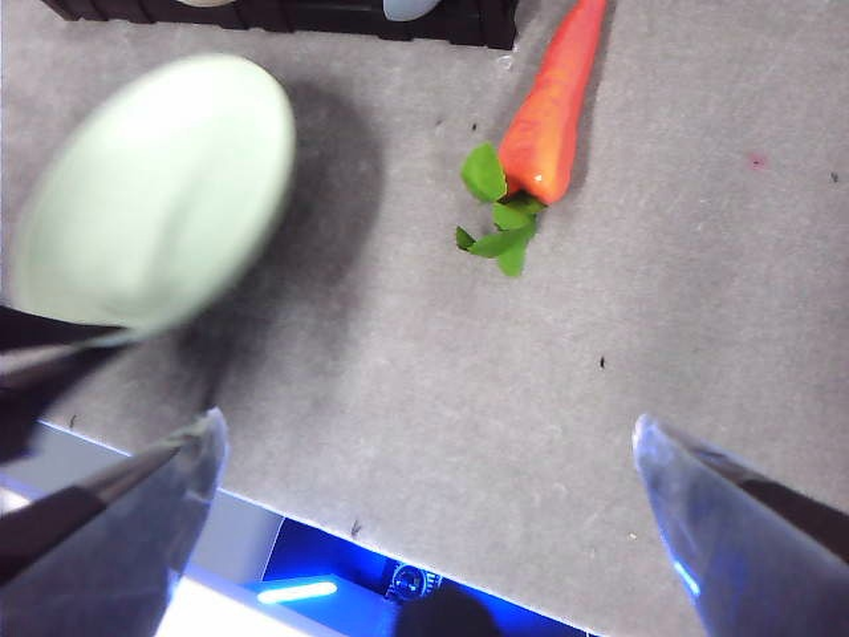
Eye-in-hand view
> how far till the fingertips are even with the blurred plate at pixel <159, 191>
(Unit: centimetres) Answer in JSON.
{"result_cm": 29.3}
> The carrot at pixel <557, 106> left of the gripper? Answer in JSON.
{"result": false}
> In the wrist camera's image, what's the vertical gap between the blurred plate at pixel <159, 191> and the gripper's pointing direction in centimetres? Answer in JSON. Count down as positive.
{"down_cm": -0.4}
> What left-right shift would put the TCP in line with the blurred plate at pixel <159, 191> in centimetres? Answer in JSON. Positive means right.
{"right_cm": -18.4}
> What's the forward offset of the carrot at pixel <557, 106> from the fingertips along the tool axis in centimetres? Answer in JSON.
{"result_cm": 22.8}
